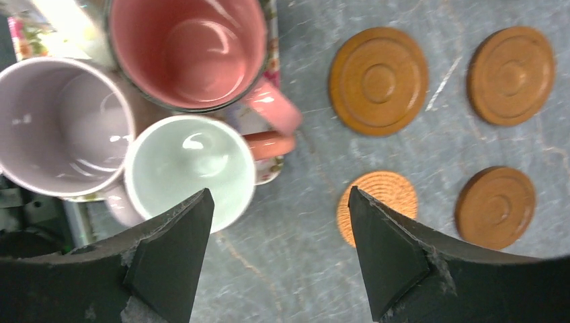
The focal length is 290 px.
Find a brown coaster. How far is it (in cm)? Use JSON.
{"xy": [378, 77], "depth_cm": 30.1}
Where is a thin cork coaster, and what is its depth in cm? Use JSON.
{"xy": [384, 184], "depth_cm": 32.9}
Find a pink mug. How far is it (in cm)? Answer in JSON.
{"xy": [189, 45], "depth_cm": 25.8}
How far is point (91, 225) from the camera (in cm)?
28.6
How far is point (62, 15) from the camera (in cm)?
15.5
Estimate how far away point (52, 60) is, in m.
0.175
